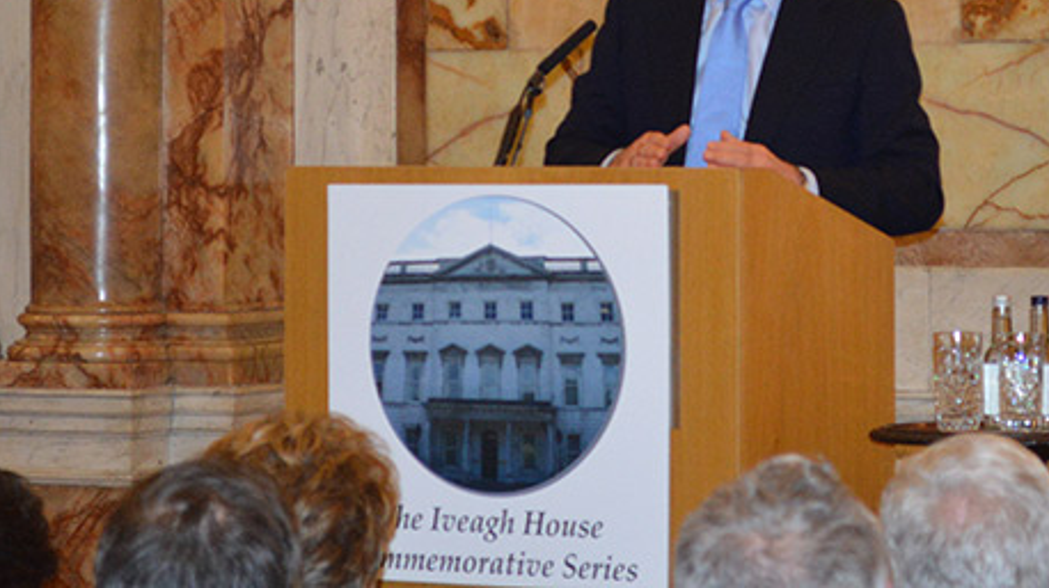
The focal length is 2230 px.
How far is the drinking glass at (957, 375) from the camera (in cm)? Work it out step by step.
Edge pixels: (957, 329), (957, 433)
True span ≈ 21.5 cm
Span in pixels = 433 - 329 = 104 px
Distance = focal length · true span / span in pixels = 2230 · 21.5 / 104 = 461.0 cm
